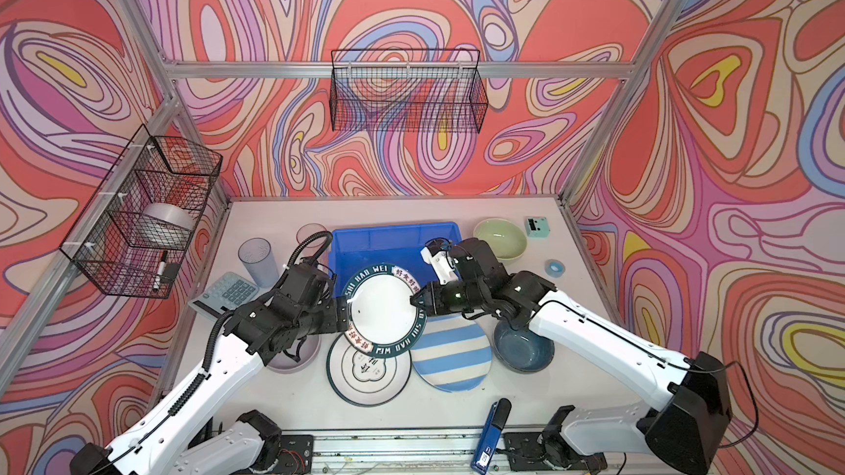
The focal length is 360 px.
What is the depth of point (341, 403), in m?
0.792
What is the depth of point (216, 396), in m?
0.450
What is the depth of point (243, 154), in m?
1.146
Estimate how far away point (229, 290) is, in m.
0.977
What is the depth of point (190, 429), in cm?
42.9
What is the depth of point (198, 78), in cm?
95.1
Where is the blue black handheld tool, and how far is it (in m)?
(482, 461), 0.710 m
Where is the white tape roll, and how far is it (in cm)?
(172, 226), 71.6 cm
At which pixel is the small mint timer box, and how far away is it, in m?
(538, 226), 1.135 m
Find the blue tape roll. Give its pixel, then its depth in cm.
(552, 273), 104.3 cm
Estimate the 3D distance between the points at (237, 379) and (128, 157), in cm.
60.4
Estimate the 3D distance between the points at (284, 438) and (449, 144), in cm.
91.5
